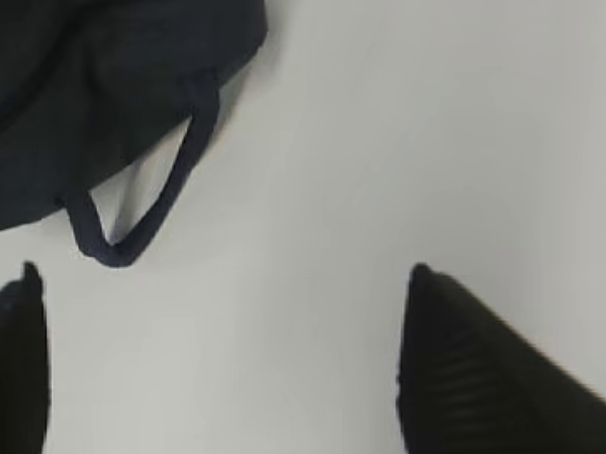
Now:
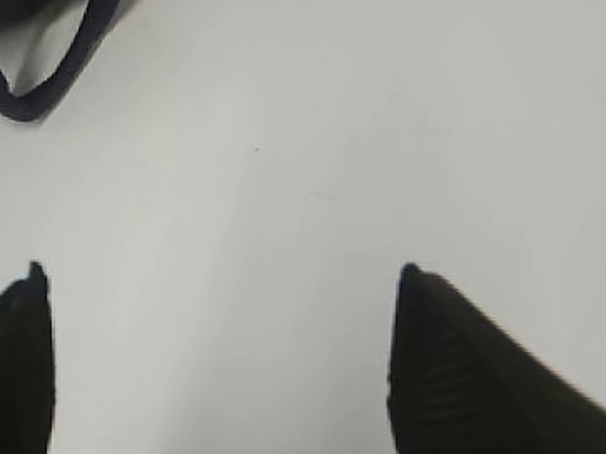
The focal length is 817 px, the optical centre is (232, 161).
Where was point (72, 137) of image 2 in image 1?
[162, 278]
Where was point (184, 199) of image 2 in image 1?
[252, 342]
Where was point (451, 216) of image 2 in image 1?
hidden
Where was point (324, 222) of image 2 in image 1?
[368, 370]
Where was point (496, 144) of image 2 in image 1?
[526, 298]
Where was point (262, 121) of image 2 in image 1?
[322, 266]
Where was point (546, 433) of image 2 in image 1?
on the gripper
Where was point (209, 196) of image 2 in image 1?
[273, 340]
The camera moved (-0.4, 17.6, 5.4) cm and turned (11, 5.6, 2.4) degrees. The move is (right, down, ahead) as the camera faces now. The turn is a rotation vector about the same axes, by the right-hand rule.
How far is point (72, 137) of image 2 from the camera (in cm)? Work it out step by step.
Match in image 1: (162, 278)
Lens distortion: small
Without the rotation = (162, 278) rotated by (-11, -5.6, -2.4) degrees = (84, 452)
Shift in y = 452 − 137 = 315 px
Pixels from centre = 452 − 161 = 291 px
Depth = (focal length × move down − pixels from centre × move ahead) ÷ shift = (817 × 17.6 − 291 × 5.4) ÷ 315 = (14379.2 − 1571.4) ÷ 315 = 12807.8 ÷ 315 = 40.7 cm
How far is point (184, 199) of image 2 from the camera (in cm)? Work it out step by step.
Match in image 1: (252, 342)
Lens distortion: small
Without the rotation = (252, 342) rotated by (-11, -5.6, -2.4) degrees = (182, 517)
Shift in y = 517 − 199 = 318 px
Pixels from centre = 517 − 161 = 356 px
Depth = (focal length × move down − pixels from centre × move ahead) ÷ shift = (817 × 17.6 − 356 × 5.4) ÷ 318 = (14379.2 − 1922.4) ÷ 318 = 12456.8 ÷ 318 = 39.2 cm
